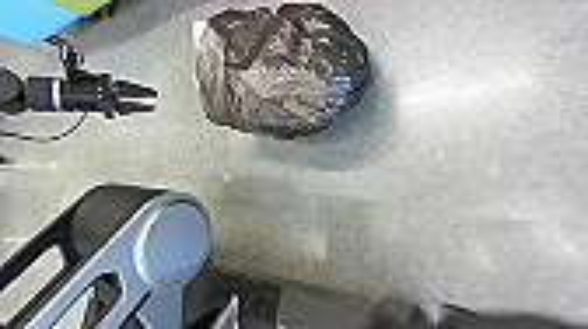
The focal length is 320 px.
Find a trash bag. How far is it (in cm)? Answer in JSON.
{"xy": [281, 75], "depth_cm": 56.1}
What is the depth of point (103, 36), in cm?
146.1
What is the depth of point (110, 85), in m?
0.566
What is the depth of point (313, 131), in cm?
63.2
